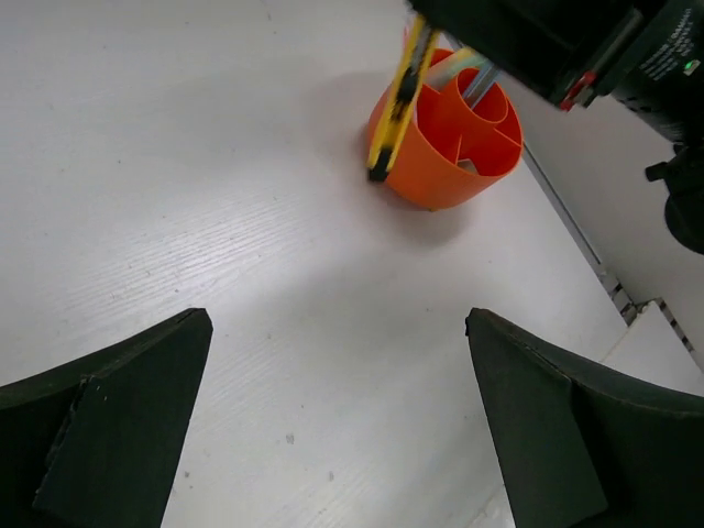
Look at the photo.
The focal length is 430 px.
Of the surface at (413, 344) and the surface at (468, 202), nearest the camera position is the surface at (413, 344).
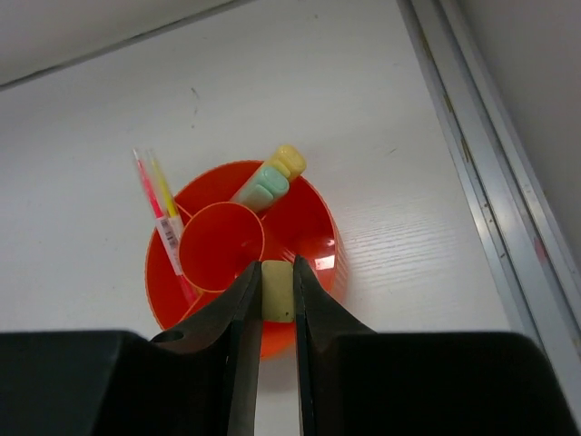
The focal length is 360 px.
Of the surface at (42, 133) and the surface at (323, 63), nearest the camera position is the surface at (323, 63).
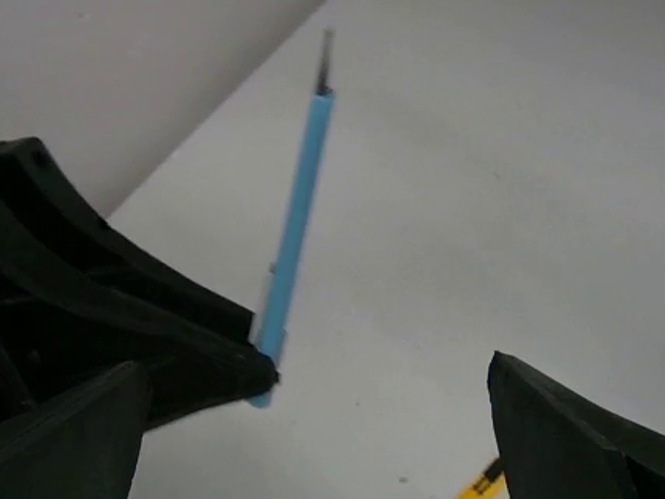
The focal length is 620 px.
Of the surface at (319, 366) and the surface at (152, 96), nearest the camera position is the surface at (319, 366).
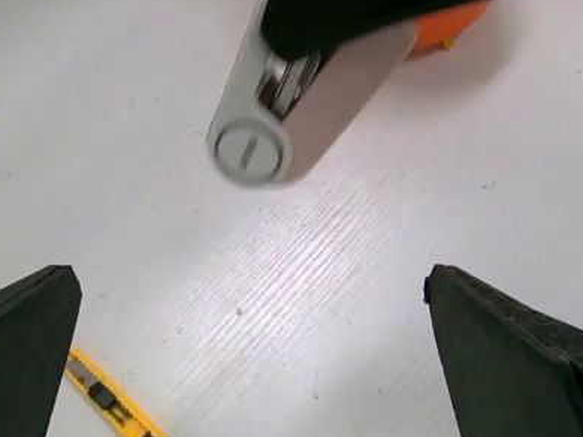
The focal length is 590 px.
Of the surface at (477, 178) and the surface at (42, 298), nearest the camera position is the surface at (42, 298).
